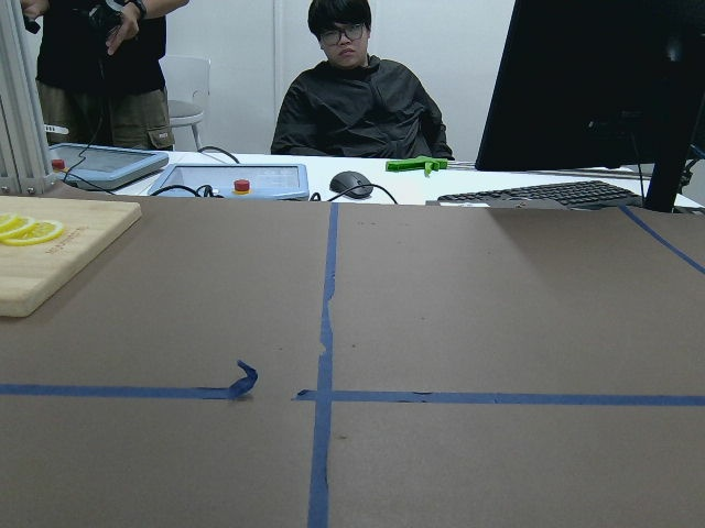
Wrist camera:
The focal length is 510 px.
Between the surface at column 629, row 75 and the surface at column 435, row 287, the more distant from the lens is the surface at column 629, row 75.
Between the surface at column 4, row 268 and the surface at column 362, row 413, the more distant from the lens is the surface at column 4, row 268.
Between the surface at column 55, row 282 and the surface at column 191, row 91, the more distant from the lens is the surface at column 191, row 91.
By my estimate, the surface at column 271, row 278 is 484 mm from the camera.
A straight line from the surface at column 629, row 75 to the surface at column 191, row 91 would be 1904 mm long.
